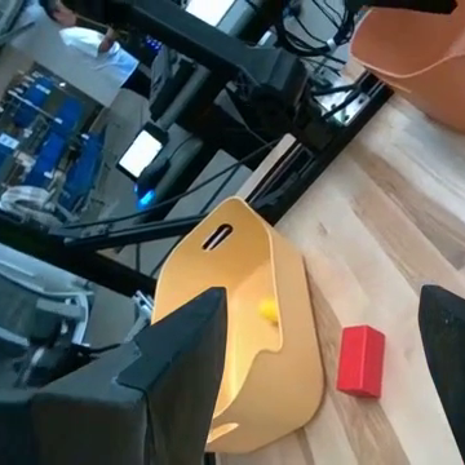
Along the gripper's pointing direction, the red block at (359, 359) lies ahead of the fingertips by 22.4 centimeters.
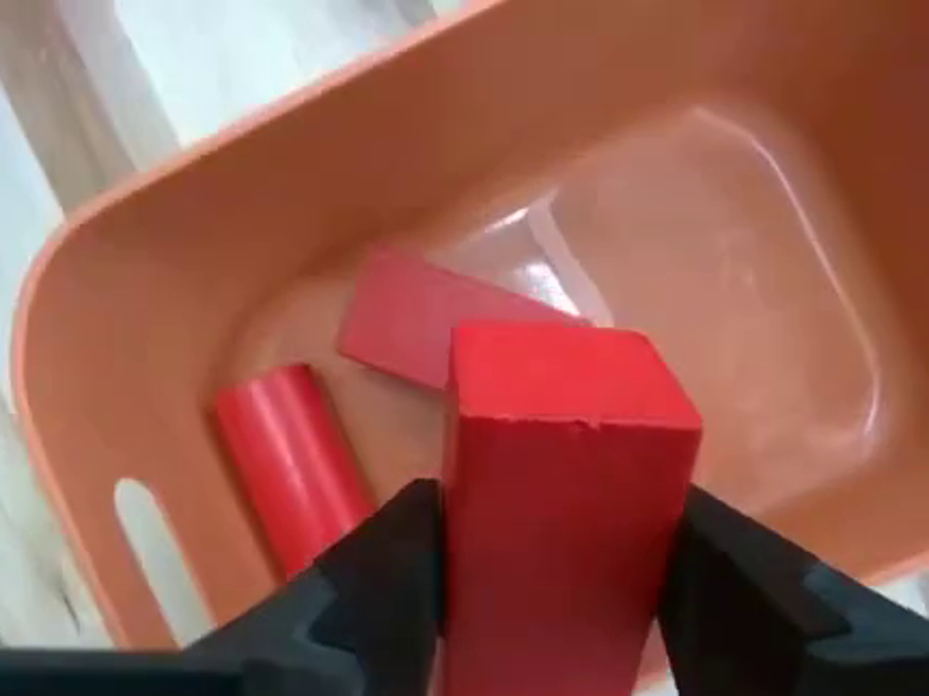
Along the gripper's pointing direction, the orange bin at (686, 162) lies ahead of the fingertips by 11.2 centimeters.
